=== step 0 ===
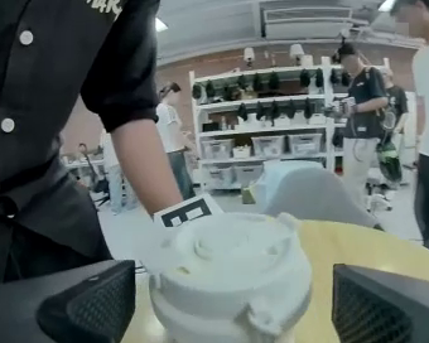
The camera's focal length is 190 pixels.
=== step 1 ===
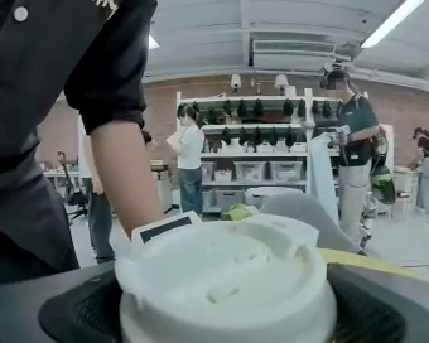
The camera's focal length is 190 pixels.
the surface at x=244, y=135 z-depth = 2.87 m.
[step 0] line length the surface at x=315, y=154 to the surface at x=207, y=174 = 1.72 m.
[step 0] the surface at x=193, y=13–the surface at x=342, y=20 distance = 2.18 m.
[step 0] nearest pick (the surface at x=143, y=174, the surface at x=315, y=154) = The surface at x=143, y=174.
